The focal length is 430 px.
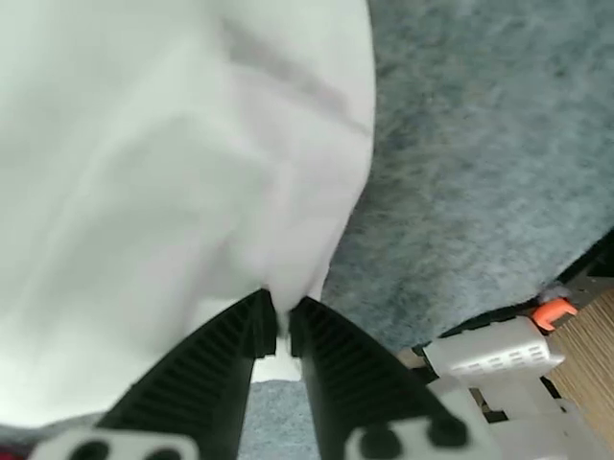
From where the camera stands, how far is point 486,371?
217mm

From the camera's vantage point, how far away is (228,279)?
6.18 inches

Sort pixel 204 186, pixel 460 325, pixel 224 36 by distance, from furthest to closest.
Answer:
1. pixel 460 325
2. pixel 204 186
3. pixel 224 36

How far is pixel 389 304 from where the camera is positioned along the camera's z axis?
0.181 metres

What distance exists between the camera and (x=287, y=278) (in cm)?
16.0

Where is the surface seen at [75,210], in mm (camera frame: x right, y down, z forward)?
(-66, -6, 125)

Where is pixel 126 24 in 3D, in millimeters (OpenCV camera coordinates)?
(-37, -42, 89)

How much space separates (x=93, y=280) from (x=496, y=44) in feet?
0.450

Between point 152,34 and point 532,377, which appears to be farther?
point 532,377

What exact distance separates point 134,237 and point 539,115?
0.426ft

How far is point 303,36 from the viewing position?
0.112 m

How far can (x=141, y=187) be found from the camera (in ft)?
0.415

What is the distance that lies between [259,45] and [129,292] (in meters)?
0.092

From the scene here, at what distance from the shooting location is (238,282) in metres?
0.159

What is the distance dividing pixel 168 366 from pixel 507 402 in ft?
0.628

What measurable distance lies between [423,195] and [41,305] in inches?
5.07

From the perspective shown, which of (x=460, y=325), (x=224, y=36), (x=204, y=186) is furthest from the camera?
(x=460, y=325)

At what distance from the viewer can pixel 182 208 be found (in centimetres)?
13.4

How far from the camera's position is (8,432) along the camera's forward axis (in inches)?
6.75

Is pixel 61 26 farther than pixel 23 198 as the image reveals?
No

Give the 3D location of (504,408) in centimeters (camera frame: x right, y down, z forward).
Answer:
(10.3, 9.2, 22.6)

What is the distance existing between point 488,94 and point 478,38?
1.8cm

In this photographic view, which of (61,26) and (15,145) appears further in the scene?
(15,145)
